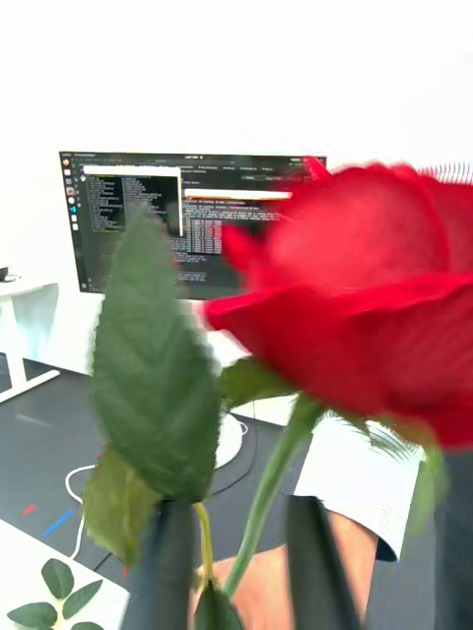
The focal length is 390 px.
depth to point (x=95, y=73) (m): 1.9
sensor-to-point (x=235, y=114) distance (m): 1.7
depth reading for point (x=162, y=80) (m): 1.8
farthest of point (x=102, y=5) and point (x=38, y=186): point (x=38, y=186)
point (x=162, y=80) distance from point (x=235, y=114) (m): 0.4
